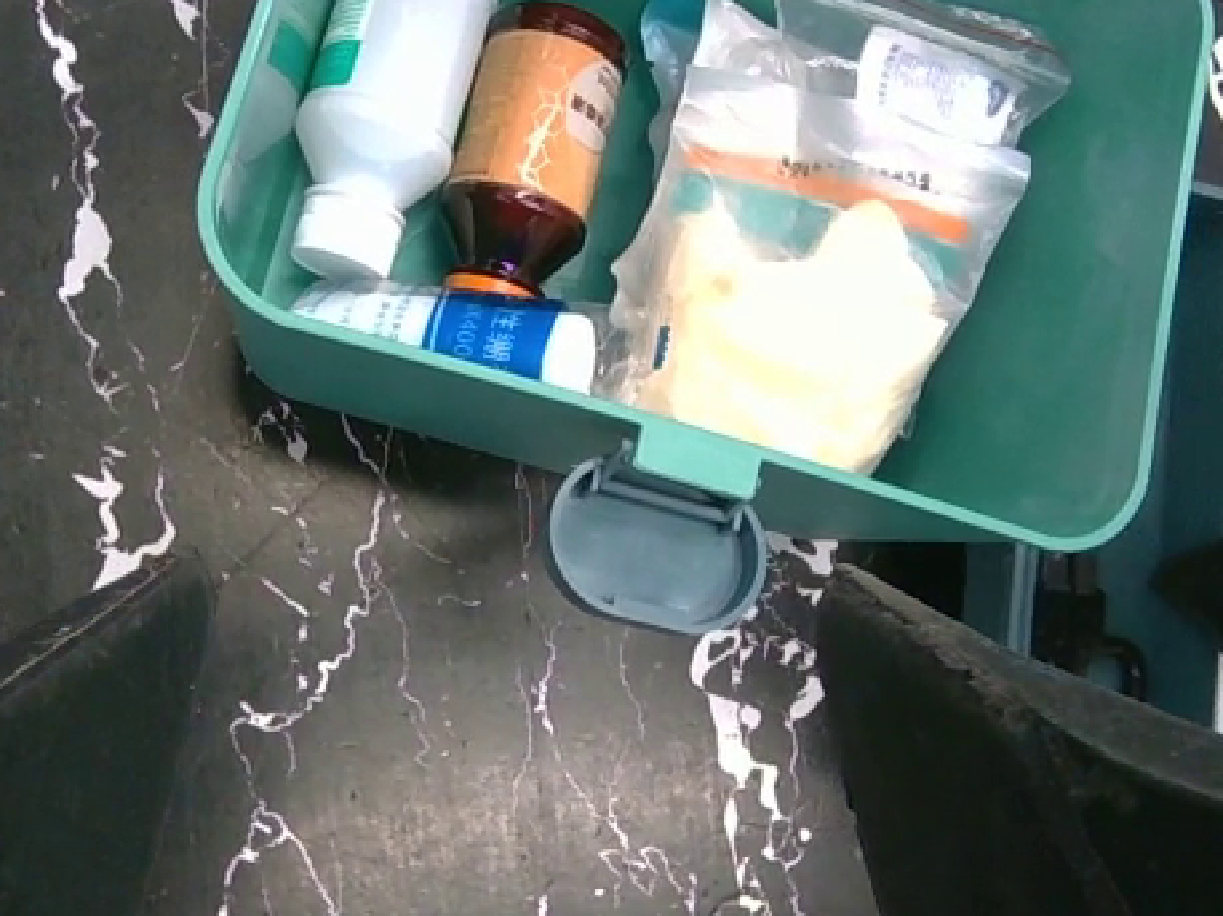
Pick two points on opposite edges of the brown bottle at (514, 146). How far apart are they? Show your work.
Real size: about 4.1 cm
Edges: (459, 133), (599, 167)
Size in pixels = sqrt((599 - 459)^2 + (167 - 133)^2) = 144 px
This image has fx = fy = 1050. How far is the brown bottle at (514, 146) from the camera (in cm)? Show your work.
Depth = focal length * real size / size in pixels = 1050 * 4.1 / 144 = 29.9 cm
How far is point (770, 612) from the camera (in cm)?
34.6
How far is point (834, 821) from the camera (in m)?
0.345
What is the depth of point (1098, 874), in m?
0.076
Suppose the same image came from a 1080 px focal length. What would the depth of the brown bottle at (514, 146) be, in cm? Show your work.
Depth = focal length * real size / size in pixels = 1080 * 4.1 / 144 = 30.8 cm
